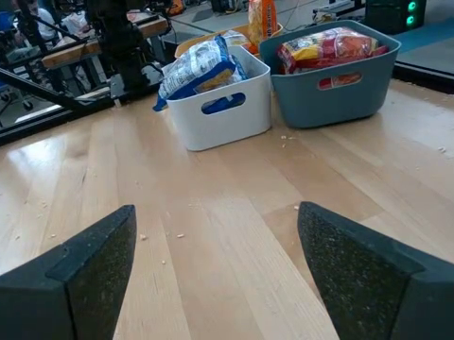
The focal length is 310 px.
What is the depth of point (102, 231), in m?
0.08
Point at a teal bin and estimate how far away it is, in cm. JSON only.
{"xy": [313, 107], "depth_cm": 39.2}
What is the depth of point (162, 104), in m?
0.42
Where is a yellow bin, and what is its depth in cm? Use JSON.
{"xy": [243, 28], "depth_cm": 59.4}
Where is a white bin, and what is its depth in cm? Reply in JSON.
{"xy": [205, 130], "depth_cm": 41.0}
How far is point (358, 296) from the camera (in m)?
0.07
